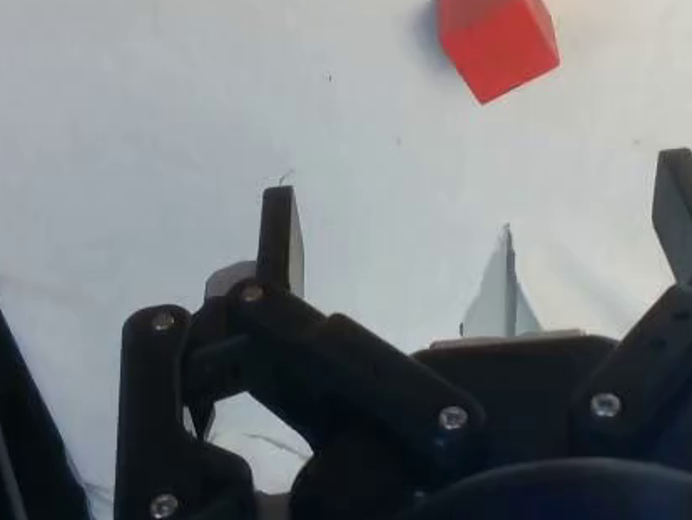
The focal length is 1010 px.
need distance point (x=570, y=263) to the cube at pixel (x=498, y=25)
Roughly 23.3 centimeters.

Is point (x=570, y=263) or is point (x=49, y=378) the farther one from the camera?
Point (x=49, y=378) sits farther back.

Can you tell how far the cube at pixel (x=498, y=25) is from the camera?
About 52.8 centimeters from the camera.

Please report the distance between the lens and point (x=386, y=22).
Its depth is about 58.8 centimeters.

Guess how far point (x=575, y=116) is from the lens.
It's roughly 63.0 centimeters from the lens.

